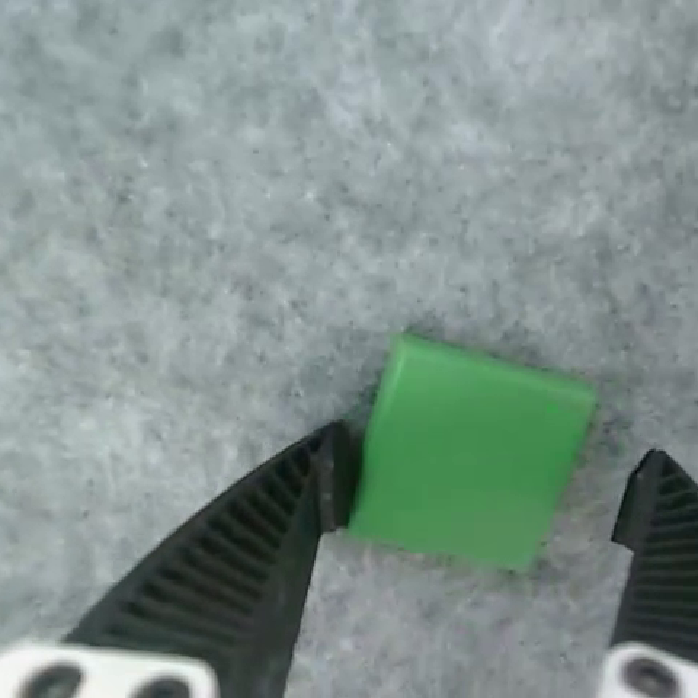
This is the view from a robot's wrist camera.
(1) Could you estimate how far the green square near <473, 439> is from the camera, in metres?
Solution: 0.115 m
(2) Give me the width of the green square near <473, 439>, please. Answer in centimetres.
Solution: 3.6 cm
